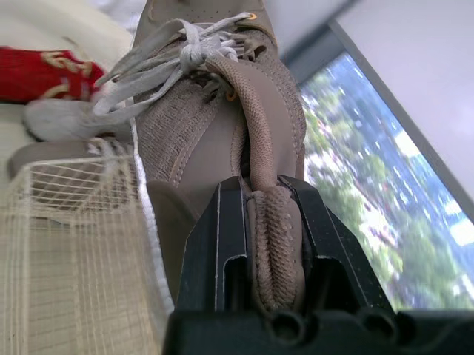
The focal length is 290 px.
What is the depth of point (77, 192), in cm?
31.8
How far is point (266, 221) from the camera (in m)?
0.070
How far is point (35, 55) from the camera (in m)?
0.361
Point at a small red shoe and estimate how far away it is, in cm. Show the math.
Pixel: (32, 74)
Edges: (51, 51), (51, 97)
Apparent span = 97 - 51 = 46 px
Actual span: about 6.0 cm
Depth = focal length * actual span / apparent span = 290 * 6.0 / 46 = 37.8 cm
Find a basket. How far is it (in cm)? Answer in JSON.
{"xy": [81, 206], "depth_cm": 33.1}
